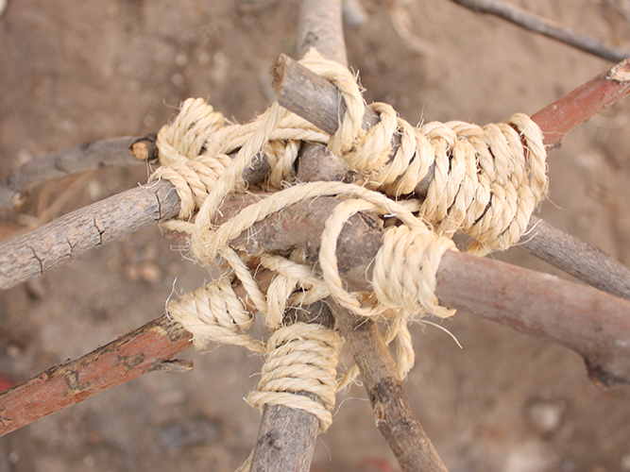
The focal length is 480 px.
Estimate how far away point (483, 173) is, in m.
0.231
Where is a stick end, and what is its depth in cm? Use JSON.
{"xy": [279, 72], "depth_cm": 17.5}
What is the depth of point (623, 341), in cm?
15.4
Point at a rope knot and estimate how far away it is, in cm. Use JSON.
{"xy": [300, 370], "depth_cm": 22.5}
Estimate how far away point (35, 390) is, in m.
0.233
